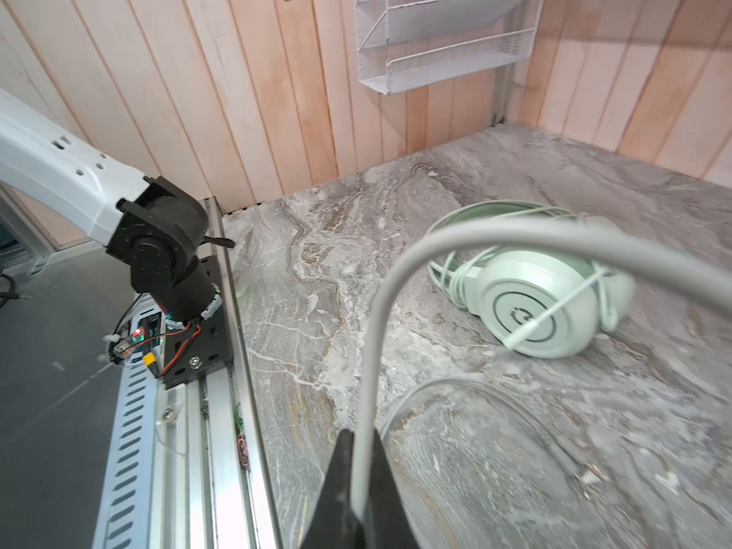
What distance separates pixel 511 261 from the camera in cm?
26.6

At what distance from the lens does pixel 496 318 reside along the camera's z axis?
29.9 cm

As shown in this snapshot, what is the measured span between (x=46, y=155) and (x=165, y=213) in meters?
0.093

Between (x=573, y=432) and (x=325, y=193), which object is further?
(x=325, y=193)

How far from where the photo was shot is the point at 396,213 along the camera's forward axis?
20.24 inches

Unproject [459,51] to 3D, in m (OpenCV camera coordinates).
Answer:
(0.166, -0.374, 0.548)

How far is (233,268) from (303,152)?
0.328 m

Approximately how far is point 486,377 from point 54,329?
1.749ft

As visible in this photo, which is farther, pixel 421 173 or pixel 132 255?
pixel 421 173

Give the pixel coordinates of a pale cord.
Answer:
(373, 342)

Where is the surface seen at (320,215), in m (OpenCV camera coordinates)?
(-0.082, -0.096, 0.533)

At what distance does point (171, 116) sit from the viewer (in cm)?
53.0

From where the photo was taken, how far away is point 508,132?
704mm

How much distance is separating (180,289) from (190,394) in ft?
0.347

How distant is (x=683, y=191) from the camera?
472mm

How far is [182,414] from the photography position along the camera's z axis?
29.5 cm

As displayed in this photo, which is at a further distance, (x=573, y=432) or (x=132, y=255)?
(x=132, y=255)

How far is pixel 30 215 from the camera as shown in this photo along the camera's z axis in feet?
1.660

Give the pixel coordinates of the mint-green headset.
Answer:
(536, 309)
